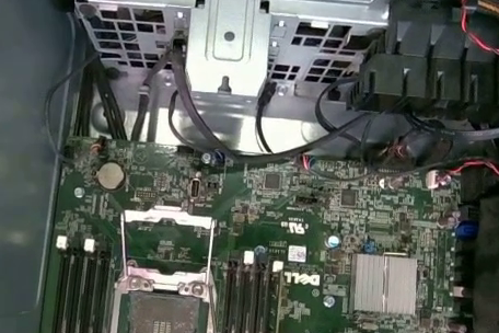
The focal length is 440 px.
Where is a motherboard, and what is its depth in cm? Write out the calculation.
Pixel: (177, 245)
Edge pixels: (45, 291), (453, 309)
Size in pixels = sqrt((453 - 45)^2 + (309 - 291)^2) = 408 px
Actual size: about 30.2 cm
Depth = focal length * actual size / size in pixels = 440 * 30.2 / 408 = 32.6 cm
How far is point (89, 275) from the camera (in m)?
0.323
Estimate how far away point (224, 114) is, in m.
0.353
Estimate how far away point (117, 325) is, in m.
0.319
